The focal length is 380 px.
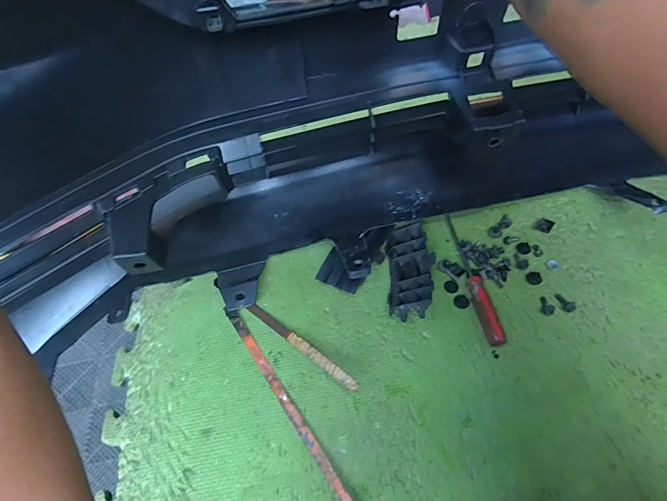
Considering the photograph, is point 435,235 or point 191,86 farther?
point 435,235

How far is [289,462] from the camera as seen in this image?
0.41 meters

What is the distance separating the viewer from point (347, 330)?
1.607 ft

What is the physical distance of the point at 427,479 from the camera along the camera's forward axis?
414mm

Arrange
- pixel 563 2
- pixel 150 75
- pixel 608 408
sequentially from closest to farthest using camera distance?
1. pixel 563 2
2. pixel 150 75
3. pixel 608 408

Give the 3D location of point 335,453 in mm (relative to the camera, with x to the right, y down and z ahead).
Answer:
(2, 223, 416)

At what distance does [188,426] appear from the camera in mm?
424

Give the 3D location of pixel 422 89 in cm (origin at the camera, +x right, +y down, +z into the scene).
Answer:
(11.4, -20.6, 48.6)

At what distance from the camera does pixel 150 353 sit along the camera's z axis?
1.573 feet

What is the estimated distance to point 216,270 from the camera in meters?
0.54

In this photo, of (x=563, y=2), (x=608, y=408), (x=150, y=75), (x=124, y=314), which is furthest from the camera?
(x=124, y=314)

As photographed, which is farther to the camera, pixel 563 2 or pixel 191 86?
pixel 191 86

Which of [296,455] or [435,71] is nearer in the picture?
[296,455]

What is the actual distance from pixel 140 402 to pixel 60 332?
196mm

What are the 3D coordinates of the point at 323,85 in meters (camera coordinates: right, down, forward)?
(-0.013, -0.219, 0.501)

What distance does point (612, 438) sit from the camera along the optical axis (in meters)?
0.43

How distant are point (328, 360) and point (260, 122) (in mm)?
299

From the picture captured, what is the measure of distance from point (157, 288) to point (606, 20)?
544 mm

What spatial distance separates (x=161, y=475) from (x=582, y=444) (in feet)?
1.54

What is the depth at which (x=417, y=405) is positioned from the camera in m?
0.45

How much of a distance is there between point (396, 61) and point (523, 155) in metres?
0.24

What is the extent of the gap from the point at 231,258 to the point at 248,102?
0.702ft

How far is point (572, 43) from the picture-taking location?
0.19 metres
